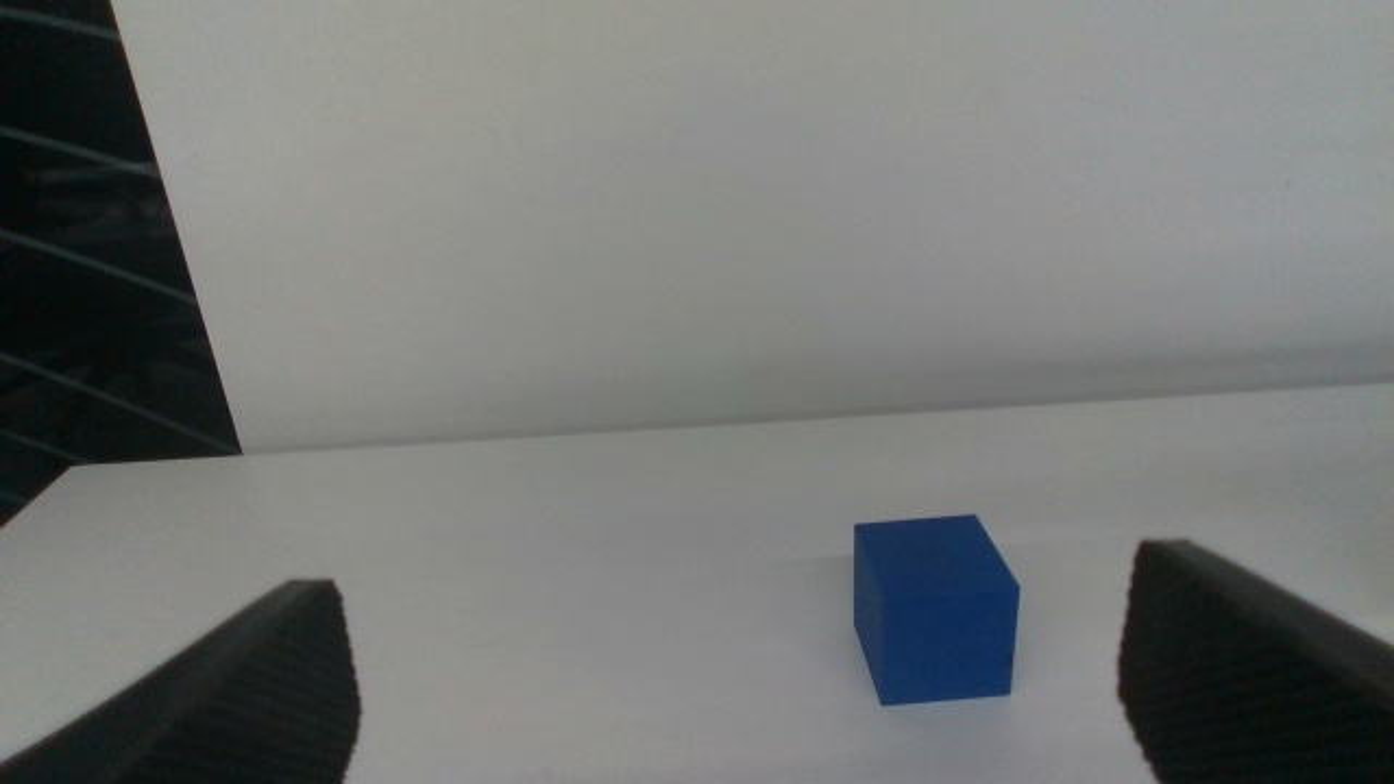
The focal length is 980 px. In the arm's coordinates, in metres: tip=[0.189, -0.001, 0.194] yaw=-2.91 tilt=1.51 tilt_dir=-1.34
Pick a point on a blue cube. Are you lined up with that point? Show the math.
Blue cube: pixel (935, 606)
Where the gripper would land if lowered vertically: below the picture
Offset right in the picture ≈ 0.077 m
Offset up in the picture ≈ 0.191 m
Picture right, in the arm's axes = (cos(yaw), sin(yaw)) = (cos(-2.91), sin(-2.91)) = (-0.973, -0.230)
Picture up, in the arm's axes = (-sin(yaw), cos(yaw)) = (0.230, -0.973)
Move = offset right * picture right + offset up * picture up = 0.077 * (-0.973, -0.230) + 0.191 * (0.230, -0.973) = (-0.031, -0.204) m
Goal = tip + move = (0.189, -0.001) + (-0.031, -0.204) = (0.158, -0.205) m
Length of the move = sqrt((-0.031)^2 + (-0.204)^2) = 0.206 m
Lined up (within 0.02 m)? 0.206 >= 0.02, so no
